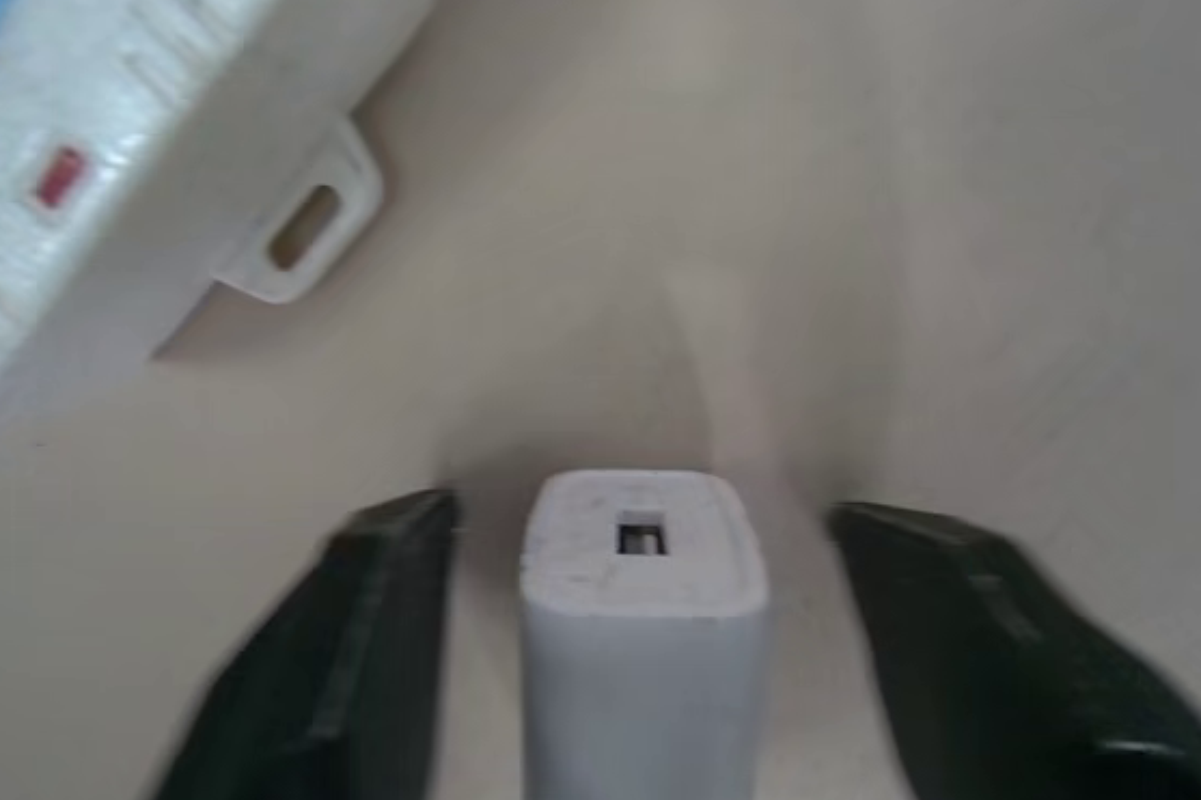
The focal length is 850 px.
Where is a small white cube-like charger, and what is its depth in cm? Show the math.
Pixel: (643, 572)
Endpoints: (525, 701), (762, 701)
Apparent span = 762 - 525 = 237 px
Real span: about 2.4 cm
Distance from the camera = focal length * real span / apparent span = 850 * 2.4 / 237 = 8.6 cm
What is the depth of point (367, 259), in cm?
9.9
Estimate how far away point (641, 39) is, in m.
0.091
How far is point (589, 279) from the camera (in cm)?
10.1
